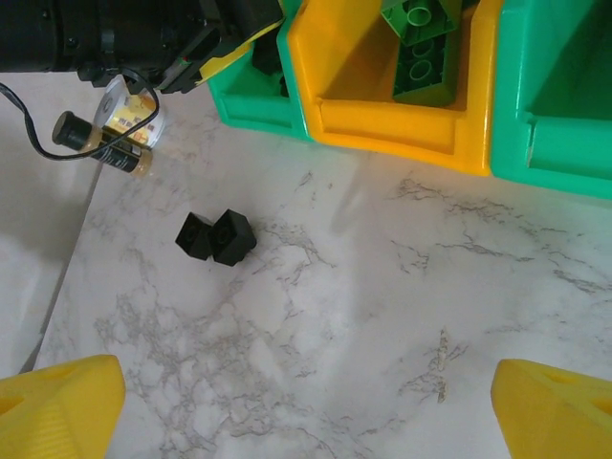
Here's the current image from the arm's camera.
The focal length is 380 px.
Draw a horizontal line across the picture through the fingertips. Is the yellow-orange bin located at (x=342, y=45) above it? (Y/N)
Y
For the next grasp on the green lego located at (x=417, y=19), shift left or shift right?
right
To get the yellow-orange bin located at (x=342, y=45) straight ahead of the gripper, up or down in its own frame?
up
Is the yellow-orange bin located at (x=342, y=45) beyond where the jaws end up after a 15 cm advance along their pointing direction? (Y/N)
Y
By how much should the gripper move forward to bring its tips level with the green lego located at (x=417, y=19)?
approximately 6.6 in
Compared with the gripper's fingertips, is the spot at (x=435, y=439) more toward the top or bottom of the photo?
bottom
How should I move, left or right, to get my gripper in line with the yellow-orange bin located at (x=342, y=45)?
right
